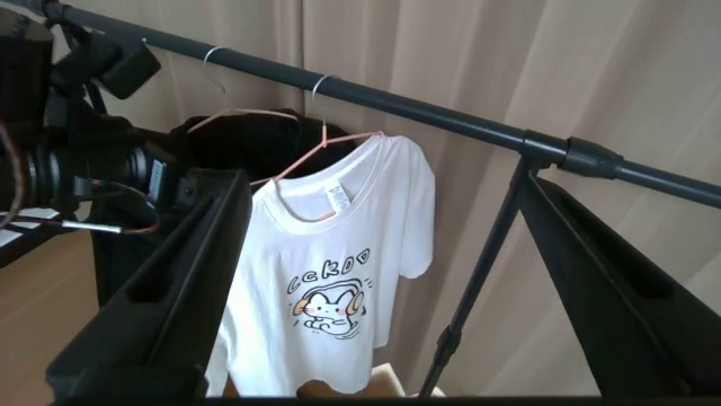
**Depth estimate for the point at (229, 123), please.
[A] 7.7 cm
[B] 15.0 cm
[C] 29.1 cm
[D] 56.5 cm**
[D] 56.5 cm

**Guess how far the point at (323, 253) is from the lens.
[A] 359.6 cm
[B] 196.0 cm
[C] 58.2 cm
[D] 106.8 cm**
[C] 58.2 cm

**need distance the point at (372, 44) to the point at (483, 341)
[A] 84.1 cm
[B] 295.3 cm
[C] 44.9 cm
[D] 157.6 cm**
[A] 84.1 cm

